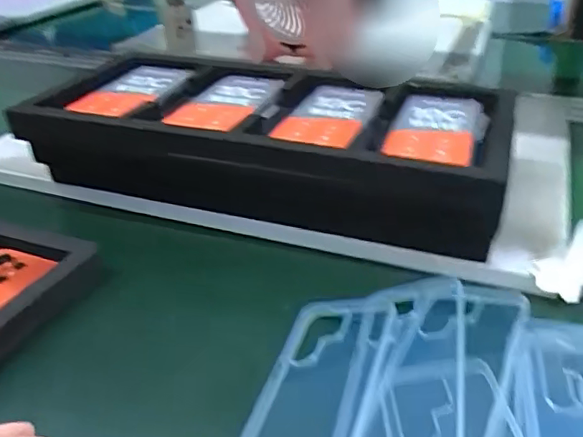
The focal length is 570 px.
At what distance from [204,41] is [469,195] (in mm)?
896

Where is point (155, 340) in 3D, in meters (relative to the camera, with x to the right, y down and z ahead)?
(-0.116, 0.105, 0.500)

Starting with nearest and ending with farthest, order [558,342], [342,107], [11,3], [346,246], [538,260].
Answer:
[558,342] < [538,260] < [346,246] < [342,107] < [11,3]

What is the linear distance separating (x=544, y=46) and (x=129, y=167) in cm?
107.7

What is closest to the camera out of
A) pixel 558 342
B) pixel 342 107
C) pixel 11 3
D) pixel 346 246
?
pixel 558 342

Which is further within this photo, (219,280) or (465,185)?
(219,280)

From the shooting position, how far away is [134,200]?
0.627 meters

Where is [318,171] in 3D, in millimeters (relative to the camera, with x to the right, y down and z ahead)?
(24, -41, 494)

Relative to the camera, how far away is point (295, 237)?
1.879ft

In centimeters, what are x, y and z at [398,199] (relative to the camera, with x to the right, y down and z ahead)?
(9.2, -1.6, 49.1)

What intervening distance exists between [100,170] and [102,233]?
6.6 cm

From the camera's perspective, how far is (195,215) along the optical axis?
607 millimetres

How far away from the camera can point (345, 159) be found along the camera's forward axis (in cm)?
48.0

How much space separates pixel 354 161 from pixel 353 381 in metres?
0.178

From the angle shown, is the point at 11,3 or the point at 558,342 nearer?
the point at 558,342

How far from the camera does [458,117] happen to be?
1.877 ft

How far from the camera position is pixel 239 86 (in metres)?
0.664

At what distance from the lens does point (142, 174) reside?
586 millimetres

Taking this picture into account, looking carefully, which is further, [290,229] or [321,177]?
[290,229]

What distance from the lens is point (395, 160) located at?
468mm

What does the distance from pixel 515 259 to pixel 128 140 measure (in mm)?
374

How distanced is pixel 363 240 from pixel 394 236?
0.032 meters

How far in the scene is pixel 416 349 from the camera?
0.428 meters
